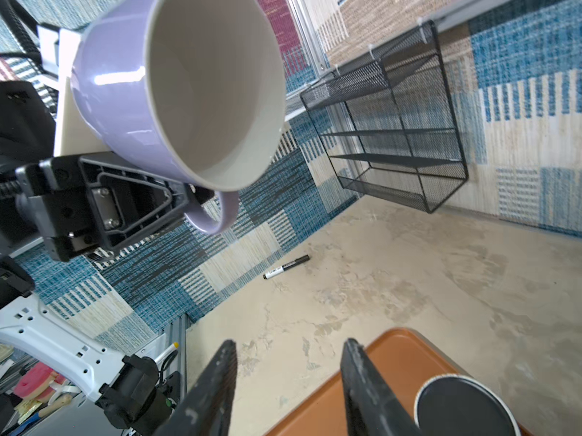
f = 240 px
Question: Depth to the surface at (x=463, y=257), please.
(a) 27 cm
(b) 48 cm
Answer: (b)

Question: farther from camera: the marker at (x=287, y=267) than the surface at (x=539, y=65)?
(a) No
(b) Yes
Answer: (b)

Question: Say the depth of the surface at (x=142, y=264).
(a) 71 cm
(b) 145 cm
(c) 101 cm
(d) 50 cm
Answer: (a)

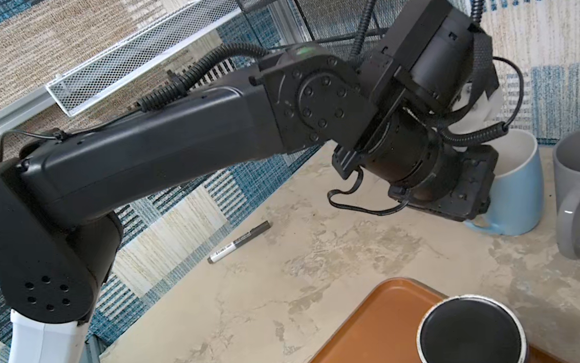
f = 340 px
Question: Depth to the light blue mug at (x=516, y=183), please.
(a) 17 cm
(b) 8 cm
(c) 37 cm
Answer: (c)

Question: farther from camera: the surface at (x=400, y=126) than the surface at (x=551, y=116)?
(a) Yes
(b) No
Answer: (b)

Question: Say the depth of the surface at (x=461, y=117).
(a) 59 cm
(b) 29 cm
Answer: (b)

